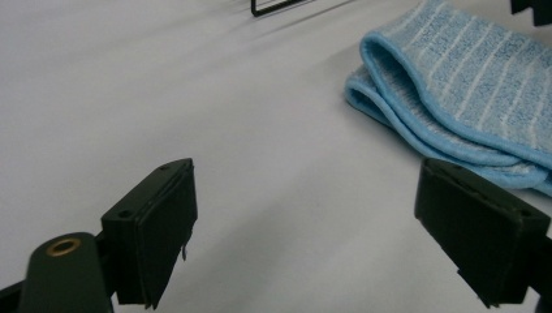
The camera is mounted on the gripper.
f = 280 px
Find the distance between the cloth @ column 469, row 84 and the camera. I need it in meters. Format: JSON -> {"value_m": 0.192}
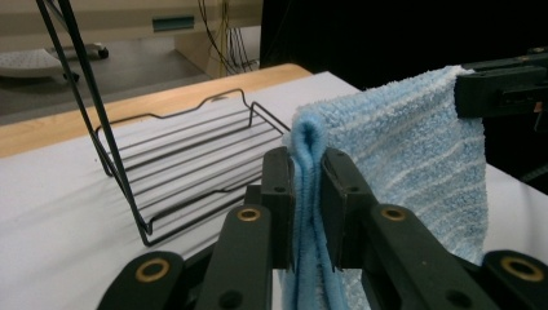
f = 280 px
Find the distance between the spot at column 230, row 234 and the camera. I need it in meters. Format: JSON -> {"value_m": 0.063}
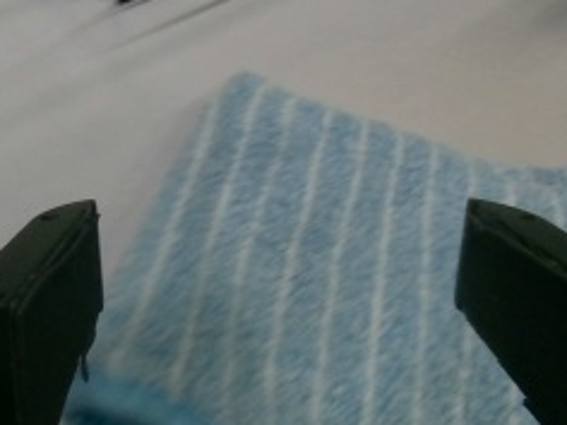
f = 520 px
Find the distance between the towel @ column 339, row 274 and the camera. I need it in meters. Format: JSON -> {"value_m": 0.186}
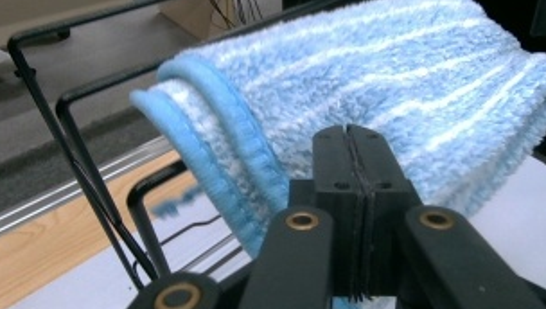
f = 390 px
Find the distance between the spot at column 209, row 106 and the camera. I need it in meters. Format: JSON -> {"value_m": 0.100}
